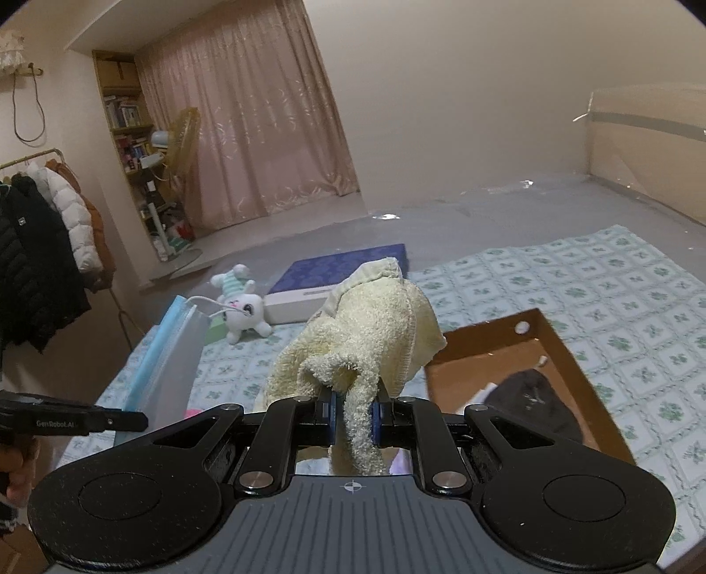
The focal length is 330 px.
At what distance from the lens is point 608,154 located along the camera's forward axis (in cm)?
109.1

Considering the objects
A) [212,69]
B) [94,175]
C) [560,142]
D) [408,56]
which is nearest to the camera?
[408,56]

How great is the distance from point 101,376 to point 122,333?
1.019ft

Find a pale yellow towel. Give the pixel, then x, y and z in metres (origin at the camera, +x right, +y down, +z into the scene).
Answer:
(366,336), at (0.006, 0.013, 0.135)

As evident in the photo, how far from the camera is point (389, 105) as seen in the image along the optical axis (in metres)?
1.254

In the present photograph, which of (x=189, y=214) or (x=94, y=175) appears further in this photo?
(x=189, y=214)

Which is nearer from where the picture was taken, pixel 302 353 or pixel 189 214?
pixel 302 353

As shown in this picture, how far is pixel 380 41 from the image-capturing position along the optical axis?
3.605ft

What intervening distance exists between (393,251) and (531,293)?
0.395 m

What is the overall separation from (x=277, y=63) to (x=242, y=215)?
1142mm

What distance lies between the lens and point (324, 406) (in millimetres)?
107

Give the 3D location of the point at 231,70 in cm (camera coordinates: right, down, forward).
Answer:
(-84.2, -162.3, 174.9)

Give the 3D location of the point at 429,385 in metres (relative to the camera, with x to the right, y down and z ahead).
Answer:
(0.120, 0.126, 0.500)

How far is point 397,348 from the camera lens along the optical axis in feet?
0.448

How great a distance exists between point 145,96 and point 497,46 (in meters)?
2.417

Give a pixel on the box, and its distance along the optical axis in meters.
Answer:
(565, 355), 0.399 meters

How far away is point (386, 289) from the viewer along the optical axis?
0.521 ft

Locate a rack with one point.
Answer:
(54, 152)

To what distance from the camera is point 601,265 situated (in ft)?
2.104

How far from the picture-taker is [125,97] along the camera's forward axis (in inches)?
65.78
